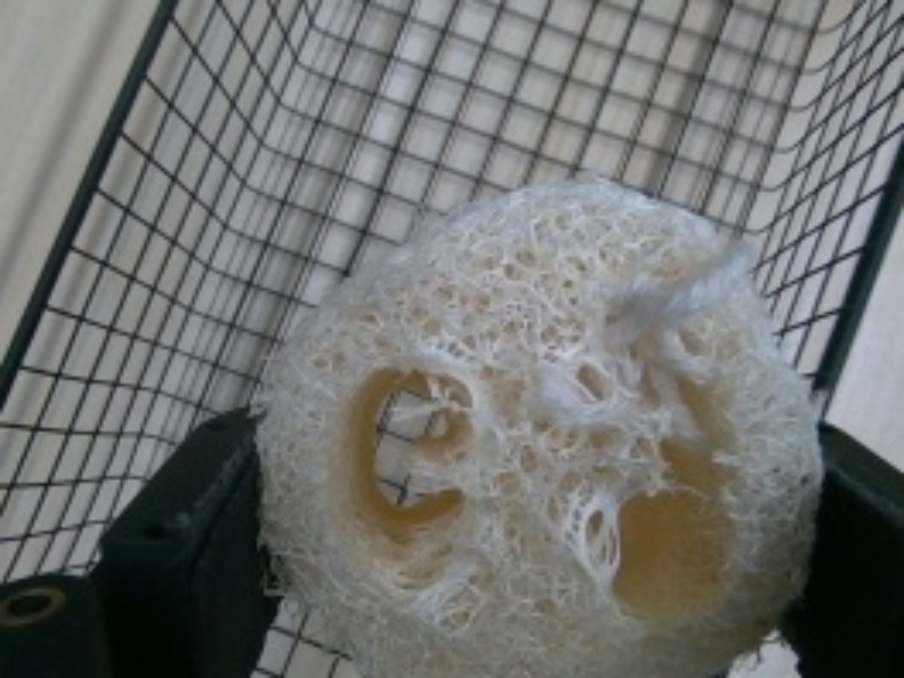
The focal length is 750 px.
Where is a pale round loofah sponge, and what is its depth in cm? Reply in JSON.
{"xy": [549, 347], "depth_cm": 7.8}
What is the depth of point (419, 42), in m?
0.223
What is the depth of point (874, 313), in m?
0.215
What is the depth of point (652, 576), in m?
0.083
